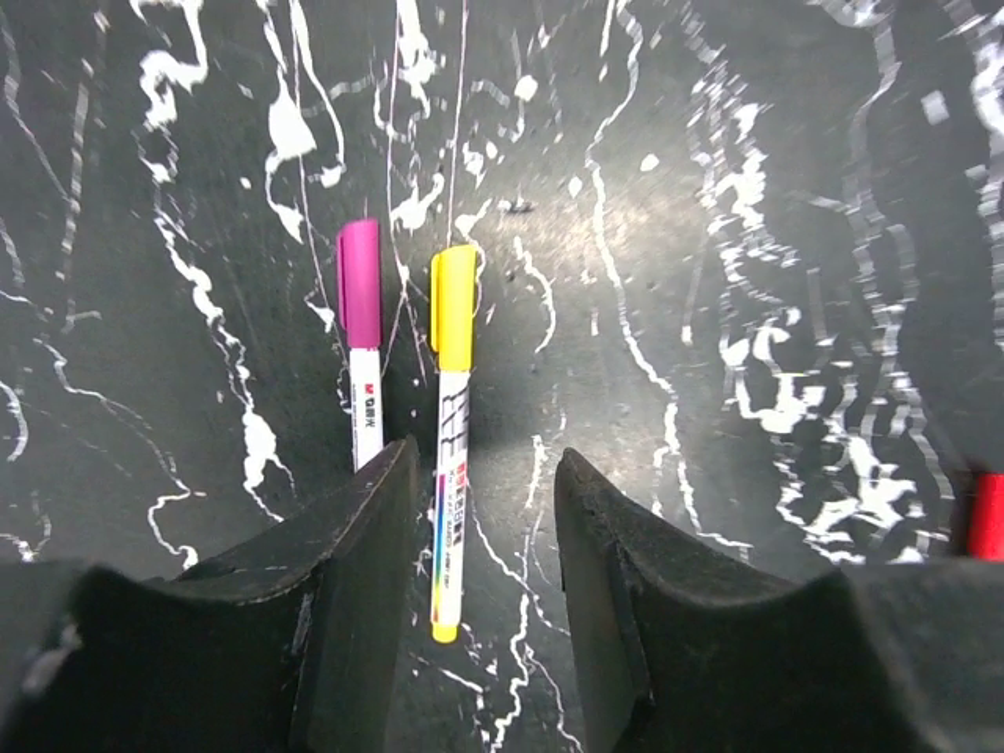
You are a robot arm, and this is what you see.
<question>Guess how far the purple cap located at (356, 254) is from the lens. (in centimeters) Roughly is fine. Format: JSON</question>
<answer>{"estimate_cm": 20}</answer>
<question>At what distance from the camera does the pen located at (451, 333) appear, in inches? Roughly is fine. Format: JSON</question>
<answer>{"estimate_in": 8}</answer>
